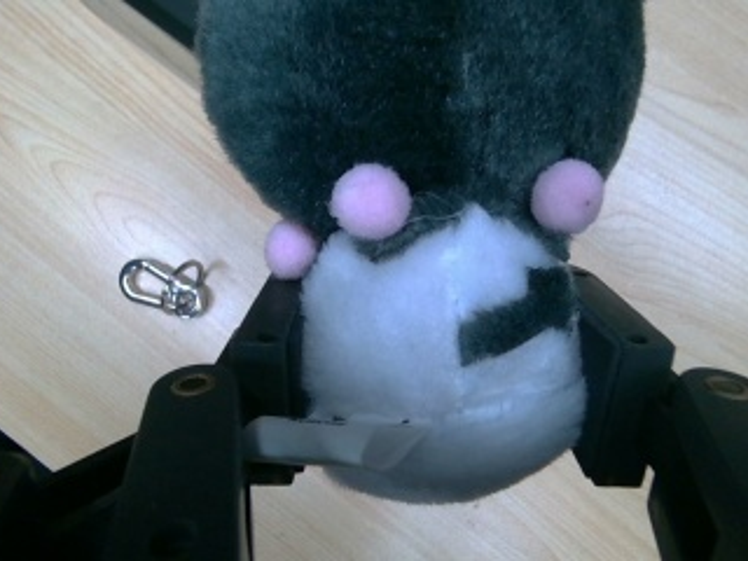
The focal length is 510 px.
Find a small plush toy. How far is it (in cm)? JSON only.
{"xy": [414, 139], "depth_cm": 7.1}
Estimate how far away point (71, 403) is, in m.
0.275
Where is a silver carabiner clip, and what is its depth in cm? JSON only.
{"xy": [181, 298], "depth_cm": 26.5}
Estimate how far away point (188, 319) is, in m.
0.268
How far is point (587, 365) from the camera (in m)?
0.081
